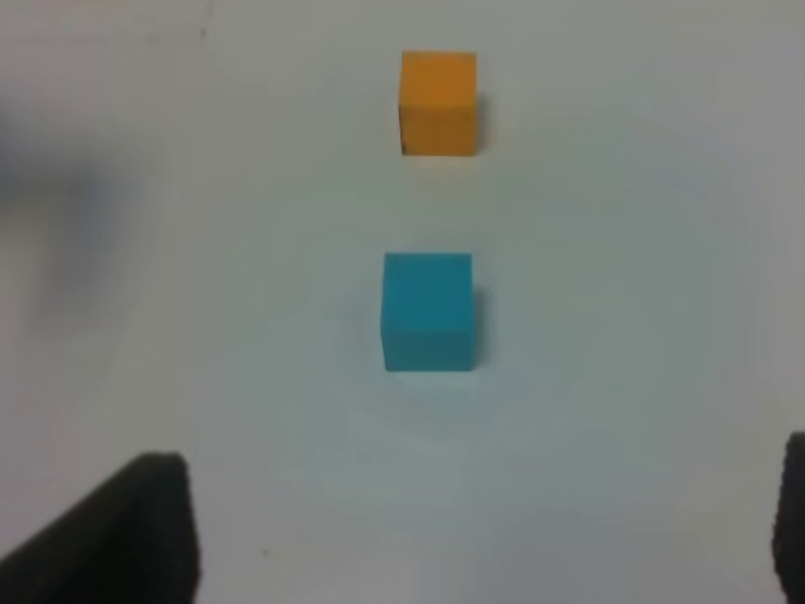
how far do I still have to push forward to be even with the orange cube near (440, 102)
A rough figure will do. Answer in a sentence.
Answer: Along the tool axis, the orange cube near (440, 102) sits beyond the tool tip by 14 in.
